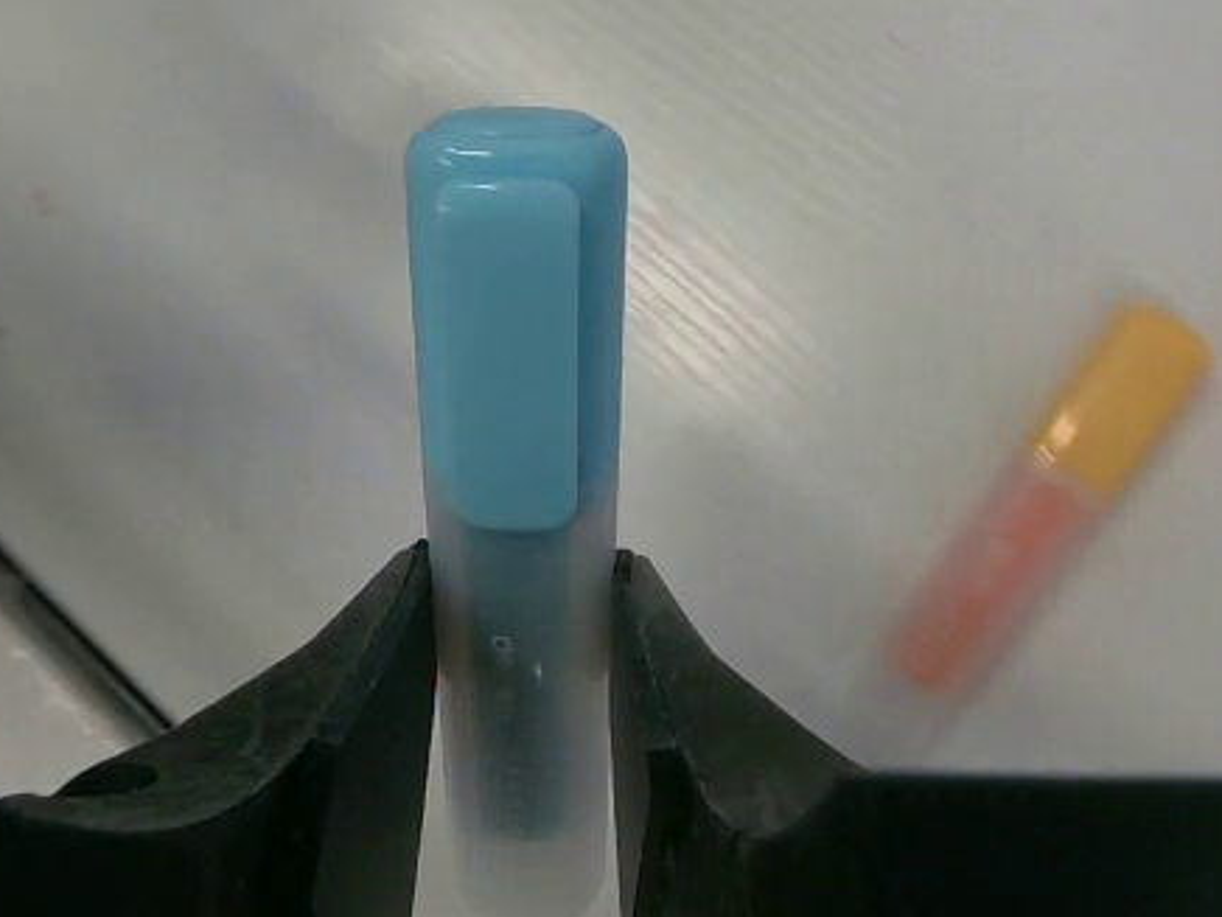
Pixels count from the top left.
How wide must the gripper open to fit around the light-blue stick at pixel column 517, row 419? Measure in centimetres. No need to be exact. Side to side, the width of the light-blue stick at pixel column 517, row 419 is about 2 centimetres.
